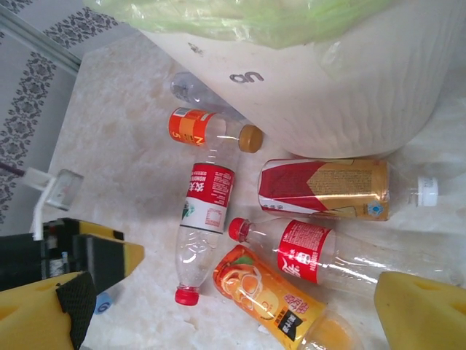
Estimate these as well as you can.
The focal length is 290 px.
Q1. Tap the red cap @ (187, 296) on its right side, camera view. Does the red cap @ (187, 296) end up farther or closer, relative to the orange juice bottle @ (277, 299)?
A) closer
B) farther
A1. B

Q2. One person says the orange juice bottle @ (277, 299) is left of the red cap @ (187, 296) in the camera view; another says right. Which word did the correct person use: right or left?
A) right
B) left
A2. A

Q3. Which of the red-and-gold bottle @ (327, 189) or the brown cap @ (251, 138) would come nearer the other if slid leftward in the camera's view?
A) the brown cap
B) the red-and-gold bottle
A3. B

Q4. Suppose I mirror this picture across its vertical axis. Would the red-and-gold bottle @ (327, 189) then appear on the right or left?
A) right
B) left
A4. B

